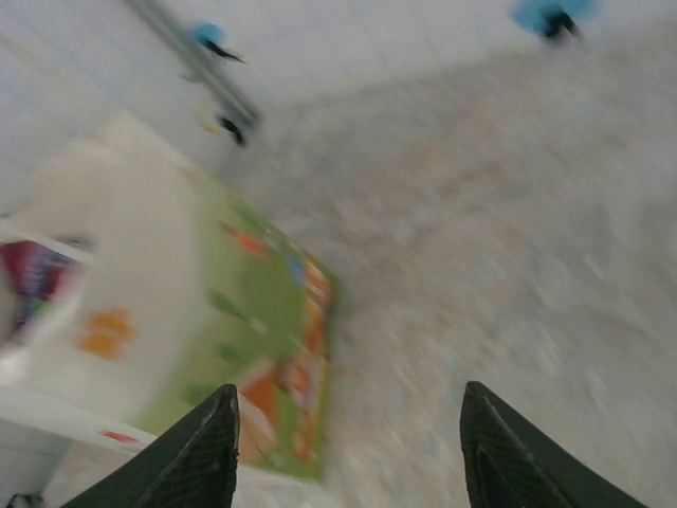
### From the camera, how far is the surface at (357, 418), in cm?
About 36.6 cm.

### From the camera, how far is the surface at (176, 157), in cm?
About 30.4 cm.

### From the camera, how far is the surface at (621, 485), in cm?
About 24.8 cm.

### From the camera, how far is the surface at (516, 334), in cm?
About 32.8 cm.

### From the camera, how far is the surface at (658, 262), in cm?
About 29.9 cm.

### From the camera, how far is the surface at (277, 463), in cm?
About 31.0 cm.

